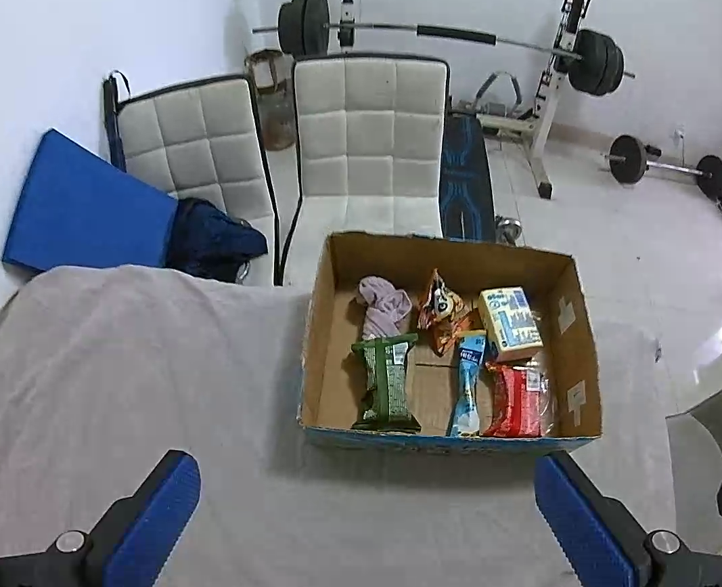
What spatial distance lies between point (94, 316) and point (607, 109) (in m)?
2.563

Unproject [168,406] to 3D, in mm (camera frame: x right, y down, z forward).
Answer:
(-264, 150, 512)

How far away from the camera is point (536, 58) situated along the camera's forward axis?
1746 millimetres

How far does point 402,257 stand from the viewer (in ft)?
1.842

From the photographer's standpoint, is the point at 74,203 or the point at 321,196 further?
the point at 321,196

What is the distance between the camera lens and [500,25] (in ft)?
5.414

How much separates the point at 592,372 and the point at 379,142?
2.797 feet

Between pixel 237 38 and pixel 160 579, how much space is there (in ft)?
6.474

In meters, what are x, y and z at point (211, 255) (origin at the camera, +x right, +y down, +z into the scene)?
(-0.377, -0.100, 1.005)

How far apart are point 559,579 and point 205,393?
1.726 ft

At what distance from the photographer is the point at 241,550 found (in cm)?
40.7

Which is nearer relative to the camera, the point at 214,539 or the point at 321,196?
the point at 214,539

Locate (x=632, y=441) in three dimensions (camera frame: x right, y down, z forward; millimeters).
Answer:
(393, 204, 479)

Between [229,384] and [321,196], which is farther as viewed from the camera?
[321,196]

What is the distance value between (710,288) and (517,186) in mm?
1167

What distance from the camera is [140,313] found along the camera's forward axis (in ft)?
1.947

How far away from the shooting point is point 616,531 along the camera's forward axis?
66 millimetres

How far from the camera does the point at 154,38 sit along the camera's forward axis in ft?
3.228

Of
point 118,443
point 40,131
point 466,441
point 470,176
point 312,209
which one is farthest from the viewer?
point 470,176

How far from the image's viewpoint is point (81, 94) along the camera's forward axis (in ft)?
2.448

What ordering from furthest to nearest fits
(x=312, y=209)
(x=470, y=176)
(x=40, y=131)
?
(x=470, y=176) → (x=312, y=209) → (x=40, y=131)

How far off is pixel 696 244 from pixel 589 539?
2507 mm

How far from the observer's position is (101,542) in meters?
0.063
